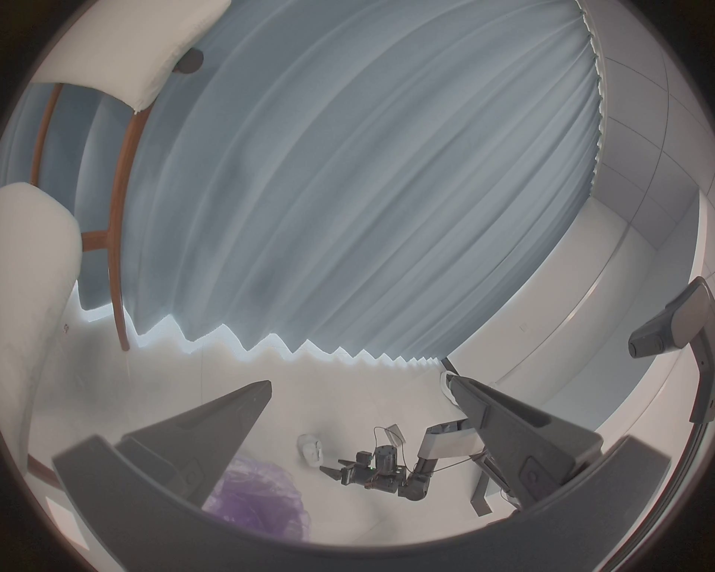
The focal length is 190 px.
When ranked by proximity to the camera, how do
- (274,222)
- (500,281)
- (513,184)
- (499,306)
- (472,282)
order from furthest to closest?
(499,306)
(500,281)
(472,282)
(513,184)
(274,222)

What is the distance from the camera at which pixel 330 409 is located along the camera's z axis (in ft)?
2.319

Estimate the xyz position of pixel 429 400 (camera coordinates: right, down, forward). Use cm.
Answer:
(52.8, 84.5, 125.0)

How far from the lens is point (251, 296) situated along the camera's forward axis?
21.70 inches

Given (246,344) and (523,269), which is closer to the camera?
(246,344)

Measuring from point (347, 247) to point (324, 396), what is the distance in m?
0.612

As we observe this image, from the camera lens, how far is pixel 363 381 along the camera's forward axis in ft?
3.189

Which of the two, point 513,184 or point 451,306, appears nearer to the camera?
point 513,184

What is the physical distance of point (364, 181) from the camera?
404 millimetres

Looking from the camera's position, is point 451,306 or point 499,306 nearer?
point 451,306

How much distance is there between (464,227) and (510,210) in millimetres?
314

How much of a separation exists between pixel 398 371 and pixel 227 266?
1244mm

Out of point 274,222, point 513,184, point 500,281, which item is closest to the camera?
point 274,222

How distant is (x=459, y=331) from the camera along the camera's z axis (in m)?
1.492

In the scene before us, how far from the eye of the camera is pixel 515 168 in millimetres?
538

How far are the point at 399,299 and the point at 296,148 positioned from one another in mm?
679

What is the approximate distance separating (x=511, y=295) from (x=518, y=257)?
2.537 feet

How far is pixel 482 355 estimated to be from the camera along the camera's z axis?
170.9cm

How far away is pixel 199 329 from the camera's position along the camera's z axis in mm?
483

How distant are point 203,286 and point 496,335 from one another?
2.250 metres

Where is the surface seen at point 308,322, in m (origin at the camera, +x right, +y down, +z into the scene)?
(-0.189, 0.138, 0.714)

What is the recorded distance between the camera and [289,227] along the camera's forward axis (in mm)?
469

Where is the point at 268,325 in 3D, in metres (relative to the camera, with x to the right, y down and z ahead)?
(-0.289, 0.126, 0.581)
